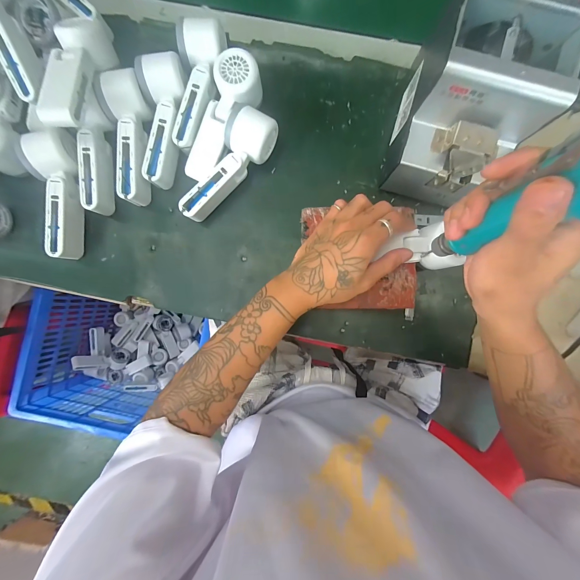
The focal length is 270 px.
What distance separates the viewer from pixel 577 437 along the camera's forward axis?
25.6 centimetres

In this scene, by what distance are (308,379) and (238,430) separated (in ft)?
0.499

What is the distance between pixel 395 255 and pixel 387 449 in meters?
0.234

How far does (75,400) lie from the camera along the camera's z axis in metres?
0.806

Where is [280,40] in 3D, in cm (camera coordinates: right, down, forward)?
(-1.4, -35.4, 38.7)

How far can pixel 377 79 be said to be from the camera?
15.28 inches

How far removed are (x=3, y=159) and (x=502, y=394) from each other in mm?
672

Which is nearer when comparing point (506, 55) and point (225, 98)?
point (506, 55)

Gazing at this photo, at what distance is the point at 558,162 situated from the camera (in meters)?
0.150

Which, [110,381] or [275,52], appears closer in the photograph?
[275,52]

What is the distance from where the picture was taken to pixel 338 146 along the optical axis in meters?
0.396

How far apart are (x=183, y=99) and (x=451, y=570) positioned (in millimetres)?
544

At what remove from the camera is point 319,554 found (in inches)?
8.22

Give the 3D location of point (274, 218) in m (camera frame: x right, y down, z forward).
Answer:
(-0.023, -0.102, 0.388)

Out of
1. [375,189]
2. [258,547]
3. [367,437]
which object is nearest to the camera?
[258,547]

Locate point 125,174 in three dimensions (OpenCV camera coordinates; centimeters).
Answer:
(-21.5, -15.2, 35.7)

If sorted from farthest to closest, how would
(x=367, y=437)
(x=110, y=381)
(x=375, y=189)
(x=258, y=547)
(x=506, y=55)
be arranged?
(x=110, y=381), (x=375, y=189), (x=367, y=437), (x=506, y=55), (x=258, y=547)

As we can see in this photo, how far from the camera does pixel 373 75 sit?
1.273ft

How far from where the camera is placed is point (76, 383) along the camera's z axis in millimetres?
911

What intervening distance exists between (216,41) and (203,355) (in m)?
0.394

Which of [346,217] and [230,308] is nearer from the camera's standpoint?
[346,217]

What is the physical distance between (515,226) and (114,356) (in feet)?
3.697

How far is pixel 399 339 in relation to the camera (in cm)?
38.6
